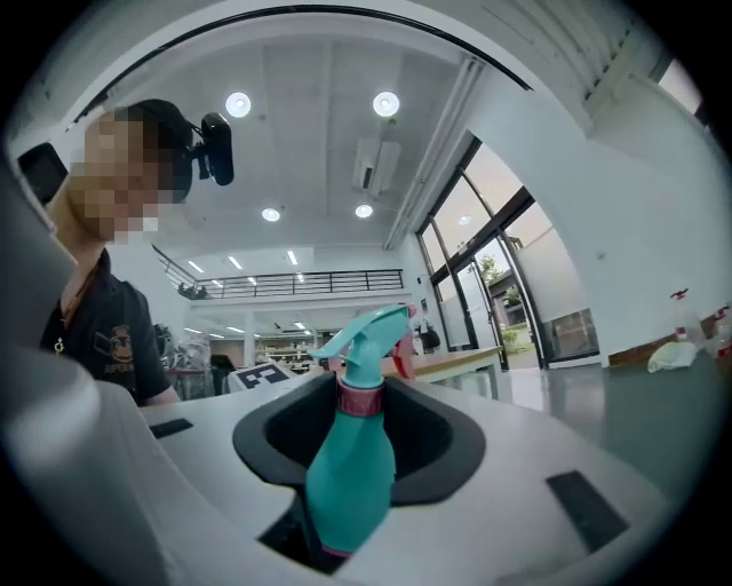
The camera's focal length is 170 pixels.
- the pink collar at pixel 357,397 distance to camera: 3.2 in.
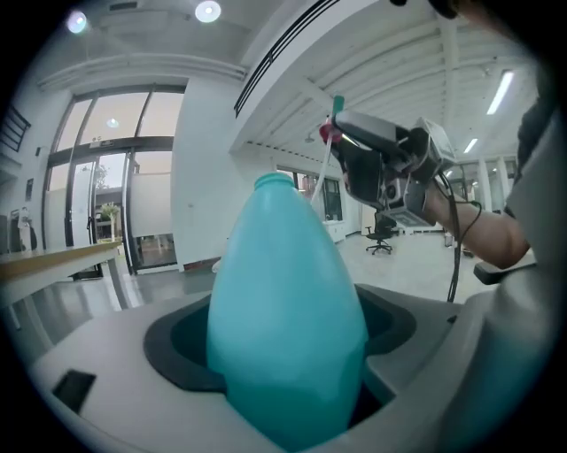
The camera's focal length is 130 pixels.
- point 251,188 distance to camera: 109.7 in.
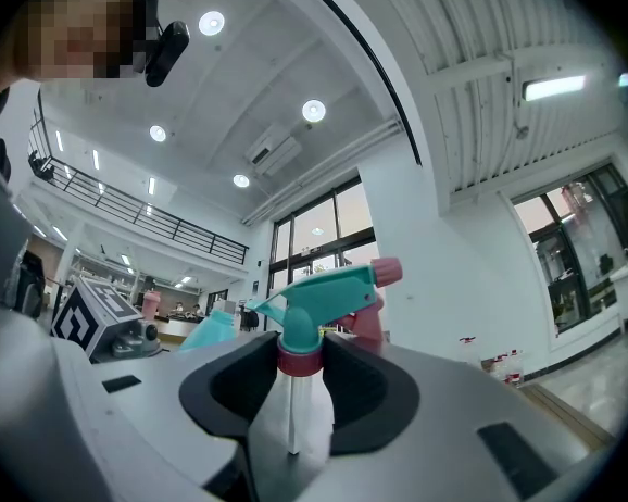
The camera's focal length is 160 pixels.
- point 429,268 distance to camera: 83.0 in.
